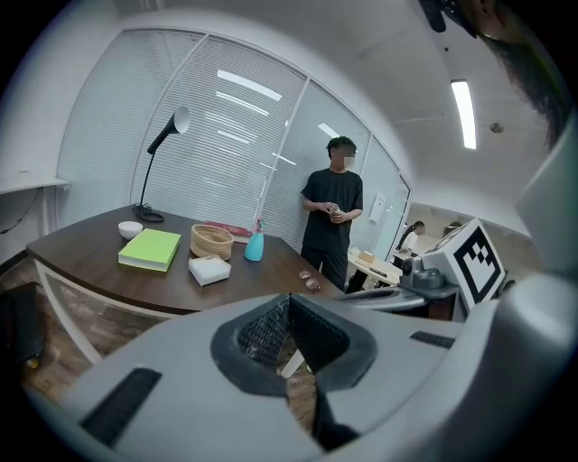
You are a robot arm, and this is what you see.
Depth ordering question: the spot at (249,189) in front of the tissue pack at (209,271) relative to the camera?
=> no
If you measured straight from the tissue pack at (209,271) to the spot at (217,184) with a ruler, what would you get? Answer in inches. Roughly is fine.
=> 32 in
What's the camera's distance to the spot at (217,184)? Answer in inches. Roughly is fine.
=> 36 in
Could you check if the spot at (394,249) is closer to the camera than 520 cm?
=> yes
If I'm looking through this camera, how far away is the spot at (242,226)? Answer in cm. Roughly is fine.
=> 110 cm
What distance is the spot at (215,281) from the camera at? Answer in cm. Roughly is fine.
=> 35 cm
